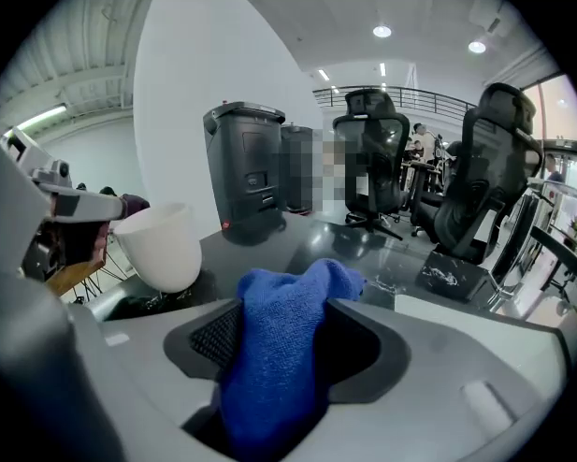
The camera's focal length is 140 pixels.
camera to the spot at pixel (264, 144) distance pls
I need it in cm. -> Roughly 86.0 centimetres.
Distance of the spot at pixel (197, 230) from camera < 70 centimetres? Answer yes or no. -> Yes.
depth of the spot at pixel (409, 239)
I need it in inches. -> Roughly 47.4 inches.
